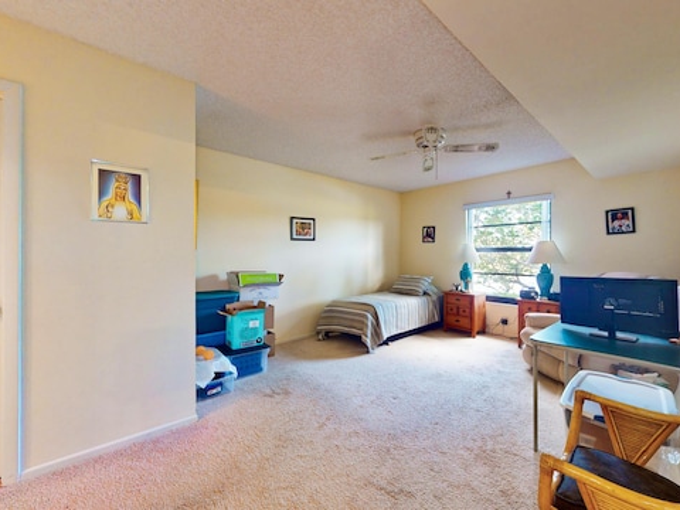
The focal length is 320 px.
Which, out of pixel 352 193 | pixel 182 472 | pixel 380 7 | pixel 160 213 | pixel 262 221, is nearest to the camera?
pixel 380 7

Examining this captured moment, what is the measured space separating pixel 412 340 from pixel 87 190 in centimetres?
394

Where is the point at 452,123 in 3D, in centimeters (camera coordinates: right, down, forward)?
(103, -119, 292)

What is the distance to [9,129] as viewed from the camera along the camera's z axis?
5.60ft

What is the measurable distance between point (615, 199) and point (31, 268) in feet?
18.0

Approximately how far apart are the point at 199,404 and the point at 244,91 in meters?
2.44

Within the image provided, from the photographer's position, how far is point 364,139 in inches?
132

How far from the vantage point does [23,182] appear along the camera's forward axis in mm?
1745

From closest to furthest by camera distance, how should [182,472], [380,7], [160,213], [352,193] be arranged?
[380,7]
[182,472]
[160,213]
[352,193]

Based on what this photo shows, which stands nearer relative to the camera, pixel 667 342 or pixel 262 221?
pixel 667 342

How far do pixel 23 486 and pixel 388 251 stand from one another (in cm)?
516

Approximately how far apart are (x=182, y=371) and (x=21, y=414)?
79cm

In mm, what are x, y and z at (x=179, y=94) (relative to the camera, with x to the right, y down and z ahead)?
(-1098, -1103, 2243)

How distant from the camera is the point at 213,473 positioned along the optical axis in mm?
1824

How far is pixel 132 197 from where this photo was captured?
2.05m

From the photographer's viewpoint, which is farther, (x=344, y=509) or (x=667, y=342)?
(x=667, y=342)

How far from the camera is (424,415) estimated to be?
7.96ft

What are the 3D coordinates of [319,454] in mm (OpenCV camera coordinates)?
(-122, 1221, 1988)

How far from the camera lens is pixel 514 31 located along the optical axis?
1429 millimetres

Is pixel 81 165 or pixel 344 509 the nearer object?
pixel 344 509

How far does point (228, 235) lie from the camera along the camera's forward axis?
398cm

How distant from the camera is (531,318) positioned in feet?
10.3

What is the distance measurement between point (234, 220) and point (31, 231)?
231cm
